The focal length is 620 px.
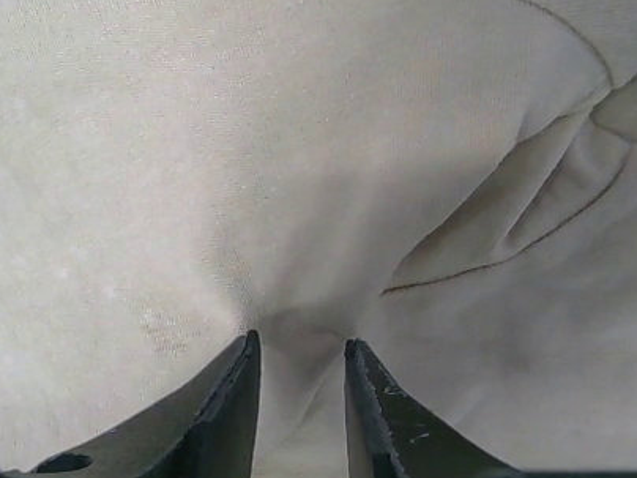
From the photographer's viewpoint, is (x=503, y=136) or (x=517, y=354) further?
(x=517, y=354)

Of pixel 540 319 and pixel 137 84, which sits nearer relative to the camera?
pixel 137 84

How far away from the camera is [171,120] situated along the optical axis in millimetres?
135

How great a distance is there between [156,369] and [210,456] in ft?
0.273

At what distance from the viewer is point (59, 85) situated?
5.39 inches

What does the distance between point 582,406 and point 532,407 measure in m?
0.013

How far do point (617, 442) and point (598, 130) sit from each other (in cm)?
8.9

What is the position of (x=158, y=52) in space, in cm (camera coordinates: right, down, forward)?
(-3.3, -3.8, 12.9)

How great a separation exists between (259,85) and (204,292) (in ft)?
0.170

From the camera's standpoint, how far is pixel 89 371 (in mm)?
170

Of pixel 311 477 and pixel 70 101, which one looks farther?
pixel 311 477

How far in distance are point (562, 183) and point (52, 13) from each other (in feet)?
0.373

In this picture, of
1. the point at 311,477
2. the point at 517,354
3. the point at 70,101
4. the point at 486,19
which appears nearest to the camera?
the point at 486,19

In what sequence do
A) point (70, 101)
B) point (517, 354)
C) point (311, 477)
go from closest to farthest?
point (70, 101) → point (517, 354) → point (311, 477)

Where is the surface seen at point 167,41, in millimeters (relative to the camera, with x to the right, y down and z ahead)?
(-30, -40, 128)

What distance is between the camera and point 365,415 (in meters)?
0.097

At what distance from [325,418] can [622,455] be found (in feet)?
0.278

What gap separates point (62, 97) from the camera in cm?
13.8

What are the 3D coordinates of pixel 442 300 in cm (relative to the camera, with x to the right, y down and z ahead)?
(3.1, 1.6, 15.5)

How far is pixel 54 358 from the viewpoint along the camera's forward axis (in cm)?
17.1

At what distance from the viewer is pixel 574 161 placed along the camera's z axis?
0.134 metres

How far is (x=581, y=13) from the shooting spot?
0.117 meters

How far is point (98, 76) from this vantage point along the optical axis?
13.4 centimetres
